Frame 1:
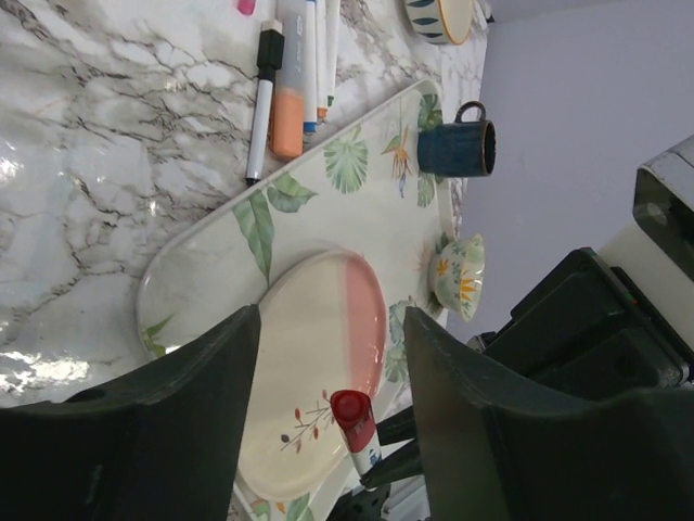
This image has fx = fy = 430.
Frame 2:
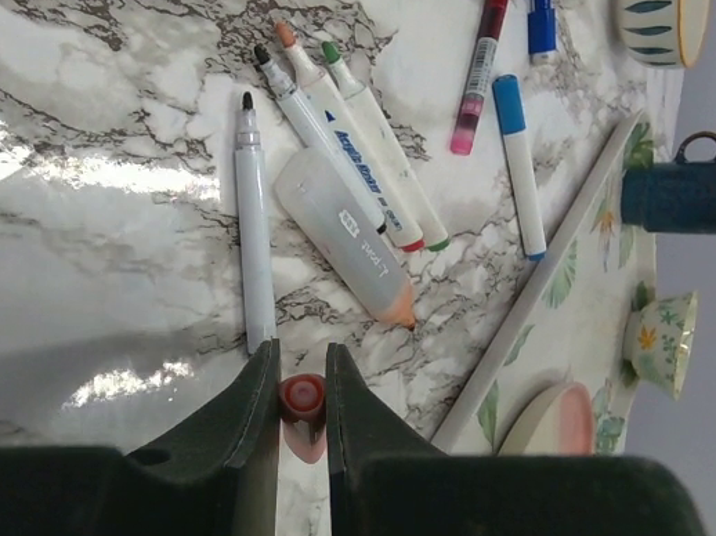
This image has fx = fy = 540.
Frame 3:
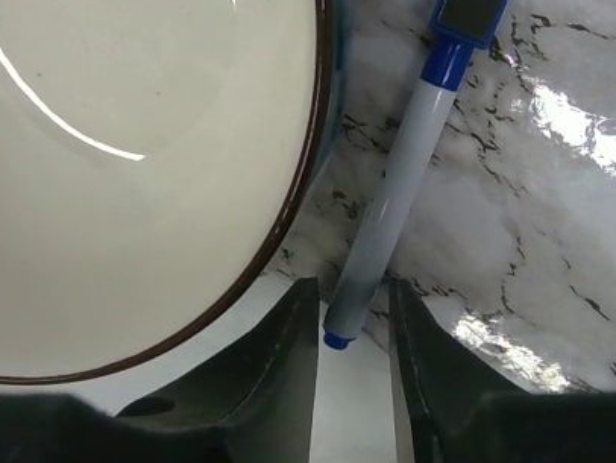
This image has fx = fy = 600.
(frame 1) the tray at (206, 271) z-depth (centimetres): 26.5
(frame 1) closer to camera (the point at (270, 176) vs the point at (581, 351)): point at (581, 351)
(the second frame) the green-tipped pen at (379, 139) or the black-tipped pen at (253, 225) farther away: green-tipped pen
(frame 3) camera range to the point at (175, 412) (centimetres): 7.3
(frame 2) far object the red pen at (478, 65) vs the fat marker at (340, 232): red pen
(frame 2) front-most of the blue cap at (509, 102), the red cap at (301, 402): red cap
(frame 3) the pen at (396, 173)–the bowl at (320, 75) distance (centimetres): 6.4
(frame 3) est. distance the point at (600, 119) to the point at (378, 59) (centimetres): 5.2
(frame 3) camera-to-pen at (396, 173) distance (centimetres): 13.6
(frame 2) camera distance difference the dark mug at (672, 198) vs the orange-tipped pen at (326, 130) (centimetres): 29.3
